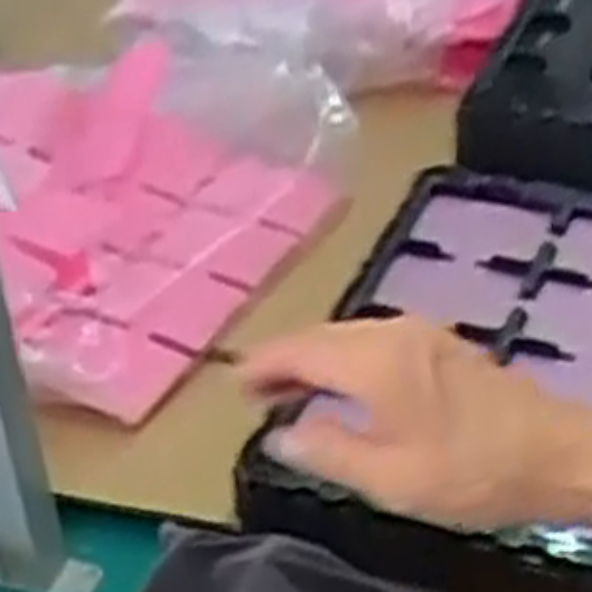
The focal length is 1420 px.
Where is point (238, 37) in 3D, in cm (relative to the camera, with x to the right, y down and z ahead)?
(-4.5, -20.2, 113.4)

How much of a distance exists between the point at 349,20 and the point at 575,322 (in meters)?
0.370

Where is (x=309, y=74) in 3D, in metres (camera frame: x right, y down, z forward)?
(0.011, -0.169, 1.103)

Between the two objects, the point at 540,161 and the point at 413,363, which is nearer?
the point at 413,363

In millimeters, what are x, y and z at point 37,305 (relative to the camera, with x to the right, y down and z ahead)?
(-161, 6, 892)

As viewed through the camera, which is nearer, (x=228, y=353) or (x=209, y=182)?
(x=228, y=353)

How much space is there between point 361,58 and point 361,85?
23 millimetres

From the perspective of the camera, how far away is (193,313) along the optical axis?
3.158ft

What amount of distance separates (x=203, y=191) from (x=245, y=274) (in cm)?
10.2

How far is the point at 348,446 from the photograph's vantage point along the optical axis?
0.521 metres

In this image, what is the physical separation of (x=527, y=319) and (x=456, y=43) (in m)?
0.335

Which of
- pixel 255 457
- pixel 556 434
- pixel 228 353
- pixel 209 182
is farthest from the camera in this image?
pixel 209 182

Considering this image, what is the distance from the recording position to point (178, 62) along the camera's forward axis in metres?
1.120

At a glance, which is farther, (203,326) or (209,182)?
(209,182)

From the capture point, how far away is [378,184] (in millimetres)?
1107

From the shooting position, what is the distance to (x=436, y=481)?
0.507 meters

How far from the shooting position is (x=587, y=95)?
1.060 m

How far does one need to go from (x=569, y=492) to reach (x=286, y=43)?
2.266 feet

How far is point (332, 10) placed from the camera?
114.6 centimetres

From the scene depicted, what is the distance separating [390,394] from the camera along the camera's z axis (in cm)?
52.5

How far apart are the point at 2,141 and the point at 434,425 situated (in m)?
0.671

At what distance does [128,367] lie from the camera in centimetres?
89.6

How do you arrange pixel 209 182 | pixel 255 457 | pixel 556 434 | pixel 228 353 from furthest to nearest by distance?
1. pixel 209 182
2. pixel 228 353
3. pixel 255 457
4. pixel 556 434
